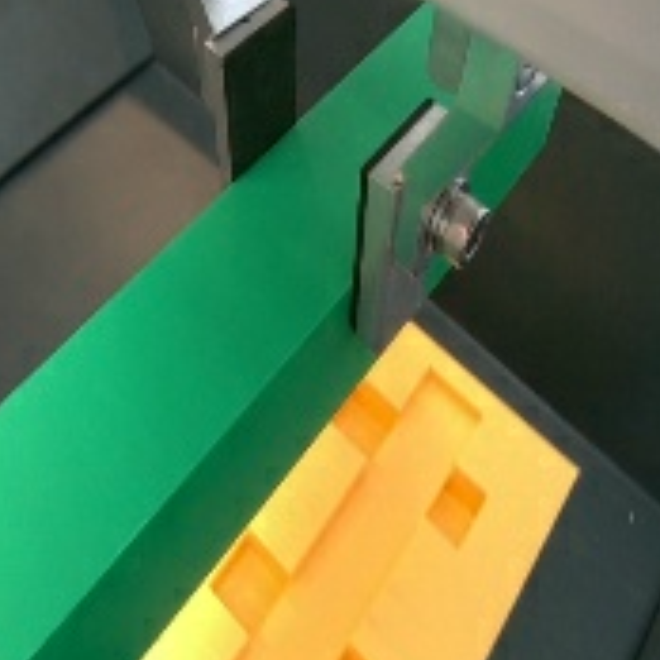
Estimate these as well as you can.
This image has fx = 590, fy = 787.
Query: depth of point (x=278, y=278)
Result: Roughly 13.0 centimetres
Query: depth of point (x=536, y=491)
Result: Roughly 35.2 centimetres
Query: depth of point (x=248, y=377)
Result: Roughly 11.8 centimetres
Query: depth of point (x=77, y=36)
Result: Roughly 52.4 centimetres
Query: depth of point (x=73, y=555)
Result: Roughly 9.9 centimetres
Query: depth of point (x=608, y=396)
Result: Roughly 40.1 centimetres
